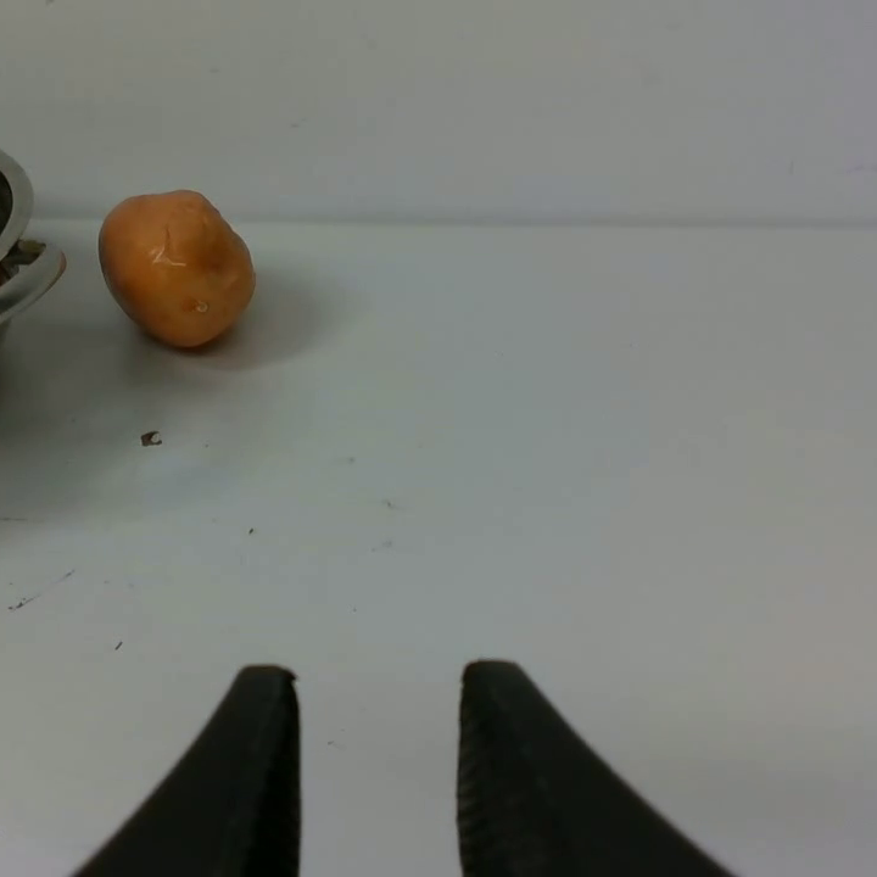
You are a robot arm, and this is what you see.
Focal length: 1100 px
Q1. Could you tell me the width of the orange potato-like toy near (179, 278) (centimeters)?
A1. 7.0

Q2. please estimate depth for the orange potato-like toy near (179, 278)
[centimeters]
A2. 44.5

